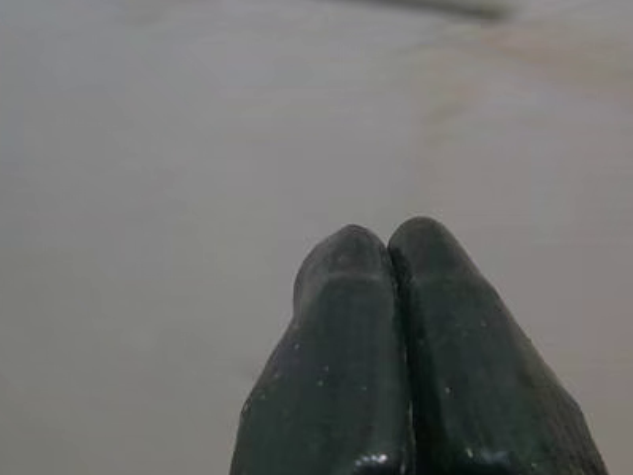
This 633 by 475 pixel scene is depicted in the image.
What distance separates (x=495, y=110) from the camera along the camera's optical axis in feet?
1.263

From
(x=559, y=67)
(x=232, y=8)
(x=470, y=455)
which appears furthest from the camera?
(x=232, y=8)

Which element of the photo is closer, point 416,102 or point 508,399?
point 508,399

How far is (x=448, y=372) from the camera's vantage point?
6.5 centimetres

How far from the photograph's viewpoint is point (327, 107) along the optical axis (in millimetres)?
430

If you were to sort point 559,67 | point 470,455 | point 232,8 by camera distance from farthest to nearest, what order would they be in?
point 232,8, point 559,67, point 470,455

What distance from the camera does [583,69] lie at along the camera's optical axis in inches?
13.98

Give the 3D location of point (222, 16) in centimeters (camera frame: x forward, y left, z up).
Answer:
(43.3, 6.3, 15.0)

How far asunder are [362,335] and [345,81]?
14.46 inches

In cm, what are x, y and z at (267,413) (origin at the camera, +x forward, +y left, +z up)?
(6.3, 0.5, -1.7)

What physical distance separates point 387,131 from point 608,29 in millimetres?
143

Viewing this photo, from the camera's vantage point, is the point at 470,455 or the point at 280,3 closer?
the point at 470,455

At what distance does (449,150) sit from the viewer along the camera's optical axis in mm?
408

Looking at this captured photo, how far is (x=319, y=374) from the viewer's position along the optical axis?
6.4 cm

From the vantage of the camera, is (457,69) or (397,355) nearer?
(397,355)

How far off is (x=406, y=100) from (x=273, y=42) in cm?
9.8

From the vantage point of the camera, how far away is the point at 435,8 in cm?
37.2

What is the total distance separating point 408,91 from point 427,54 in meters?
0.026

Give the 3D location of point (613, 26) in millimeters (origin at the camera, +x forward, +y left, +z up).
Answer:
(340, -160, 114)

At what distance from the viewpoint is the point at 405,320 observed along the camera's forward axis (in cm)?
7.4

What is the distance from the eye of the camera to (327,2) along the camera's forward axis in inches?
15.64
